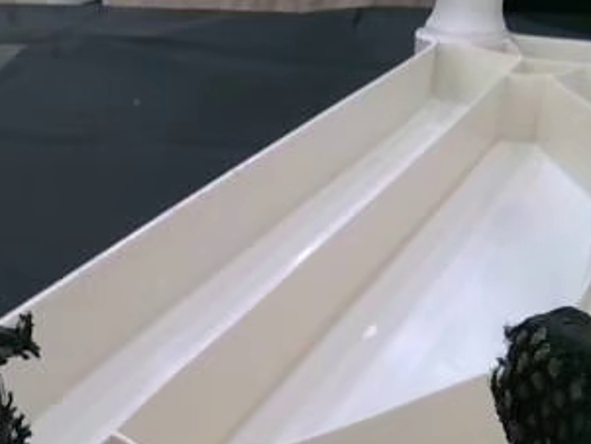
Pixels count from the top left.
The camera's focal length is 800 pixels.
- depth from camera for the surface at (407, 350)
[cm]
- 23.2 centimeters
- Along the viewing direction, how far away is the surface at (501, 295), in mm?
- 259 millimeters
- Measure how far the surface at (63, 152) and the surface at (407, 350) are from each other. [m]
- 0.225 meters
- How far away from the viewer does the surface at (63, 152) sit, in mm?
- 387 millimeters
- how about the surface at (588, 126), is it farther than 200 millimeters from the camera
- yep
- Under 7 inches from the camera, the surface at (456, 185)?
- nope
